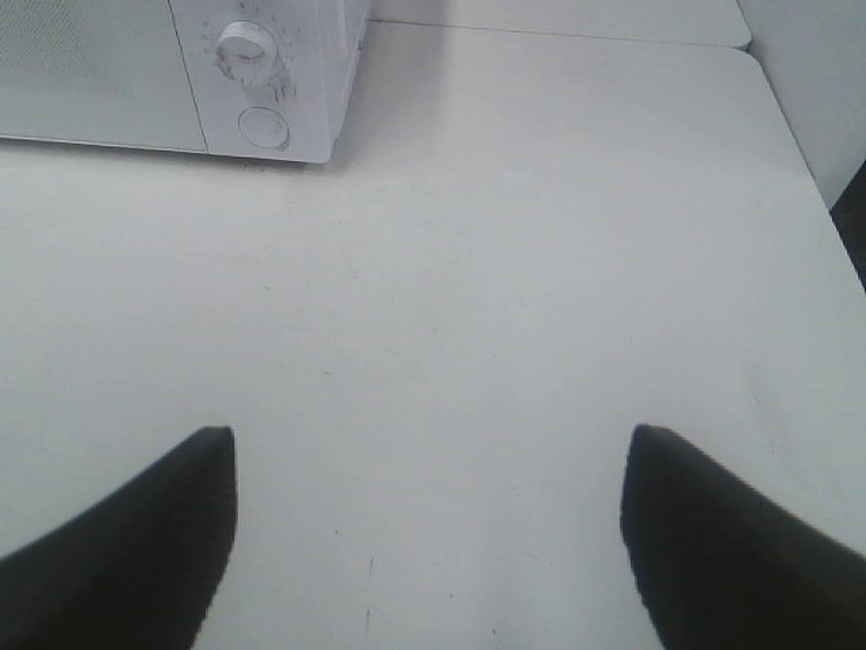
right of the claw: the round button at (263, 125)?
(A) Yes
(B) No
(B)
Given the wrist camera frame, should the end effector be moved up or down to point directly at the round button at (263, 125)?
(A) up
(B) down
(A)
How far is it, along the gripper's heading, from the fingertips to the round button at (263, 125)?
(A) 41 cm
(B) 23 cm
(A)
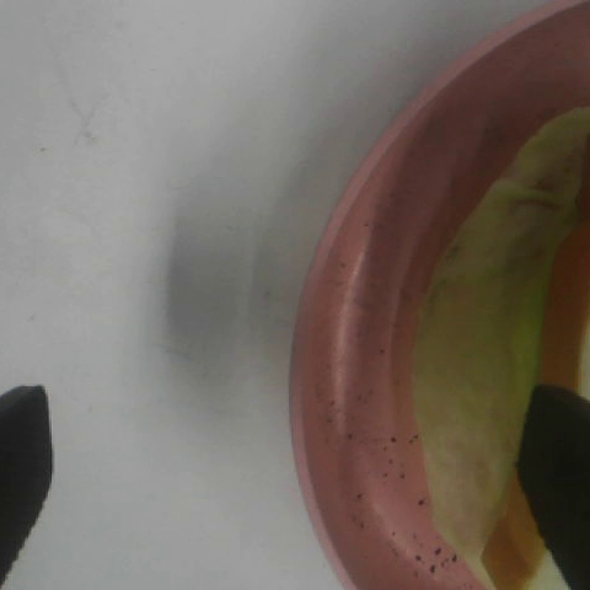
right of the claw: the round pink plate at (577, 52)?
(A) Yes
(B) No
(A)
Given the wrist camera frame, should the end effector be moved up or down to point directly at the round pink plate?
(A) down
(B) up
(B)
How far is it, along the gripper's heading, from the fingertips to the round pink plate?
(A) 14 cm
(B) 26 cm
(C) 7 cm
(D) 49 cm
(C)
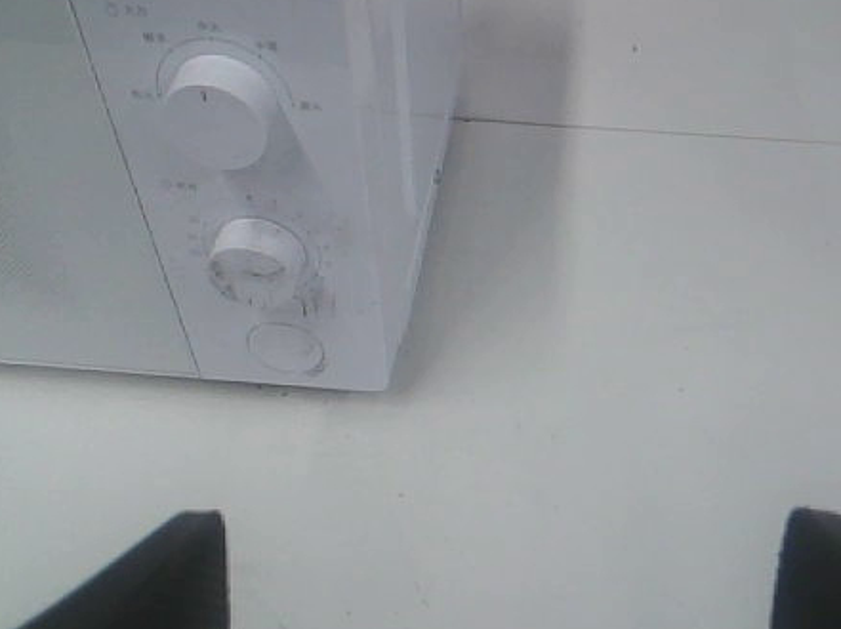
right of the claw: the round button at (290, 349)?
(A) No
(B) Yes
(A)
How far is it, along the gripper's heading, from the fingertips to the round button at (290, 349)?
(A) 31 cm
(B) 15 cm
(A)
